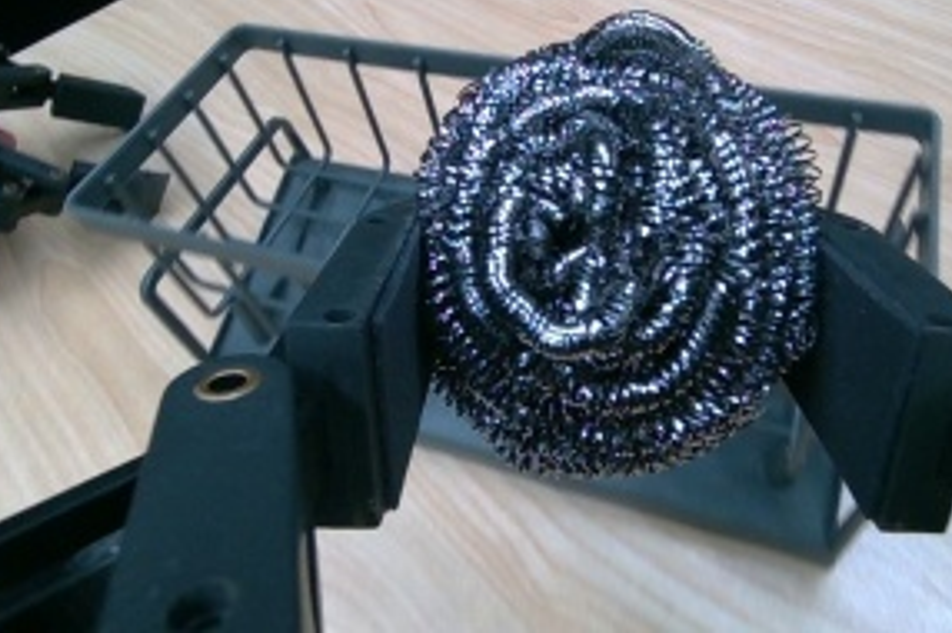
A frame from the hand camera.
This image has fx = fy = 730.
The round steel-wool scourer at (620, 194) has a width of 4.7 cm.
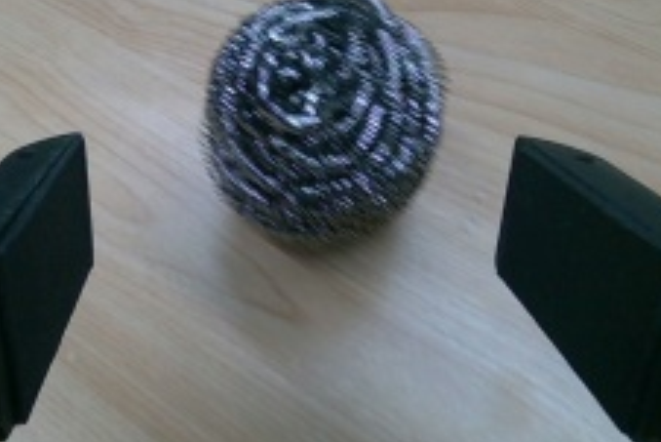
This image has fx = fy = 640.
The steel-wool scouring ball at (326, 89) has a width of 5.5 cm.
